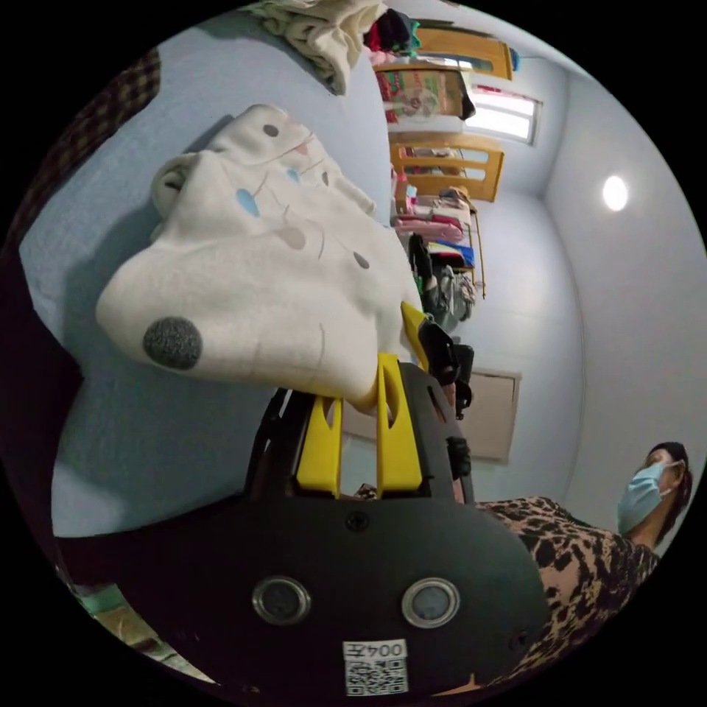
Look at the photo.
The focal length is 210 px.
What depth does the camera see the spot at <496, 255> at?
2.35 m
Tell me if the spot at <439, 289> is nearer to the camera than 4 m.
yep
From the camera, how far is the spot at <468, 286>?
2.04 m
Tell me the distance from the camera to the spot at <519, 395>.
2.09 m
How far is the spot at <516, 402> to the spot at <519, 395>?
0.10 m
Is the spot at <516, 402> at less than 4 m from the camera?
yep
